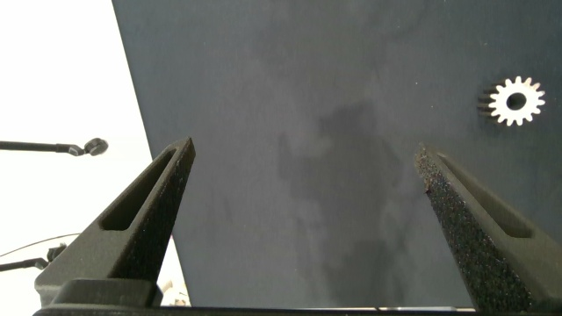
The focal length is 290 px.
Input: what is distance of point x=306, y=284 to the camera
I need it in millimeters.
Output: 357 mm from the camera.
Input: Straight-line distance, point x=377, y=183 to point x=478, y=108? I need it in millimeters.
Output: About 122 mm, straight-line.
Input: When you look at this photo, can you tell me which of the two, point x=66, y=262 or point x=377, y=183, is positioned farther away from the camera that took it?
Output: Point x=377, y=183 is further.
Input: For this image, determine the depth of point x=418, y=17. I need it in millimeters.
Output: Approximately 274 mm.
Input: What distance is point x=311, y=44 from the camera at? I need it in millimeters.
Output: 301 mm from the camera.
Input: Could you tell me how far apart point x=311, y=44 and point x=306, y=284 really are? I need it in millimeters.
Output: That's roughly 286 mm.
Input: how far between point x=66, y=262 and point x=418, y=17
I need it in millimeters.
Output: 320 mm or so.
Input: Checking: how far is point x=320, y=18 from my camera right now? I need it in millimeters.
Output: It's roughly 294 mm from the lens.
